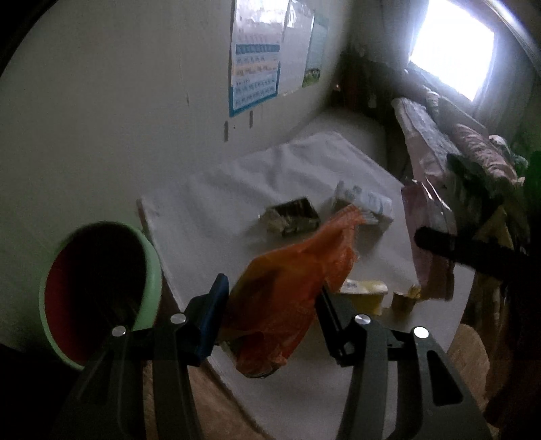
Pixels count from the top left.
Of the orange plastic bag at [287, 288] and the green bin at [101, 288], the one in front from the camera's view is the orange plastic bag.
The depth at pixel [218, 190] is 36 cm.
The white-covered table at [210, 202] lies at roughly 34 cm from the camera.
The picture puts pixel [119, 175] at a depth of 39 cm.
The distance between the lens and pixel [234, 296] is 10 cm.
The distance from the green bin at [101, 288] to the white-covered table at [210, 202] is 27 cm.
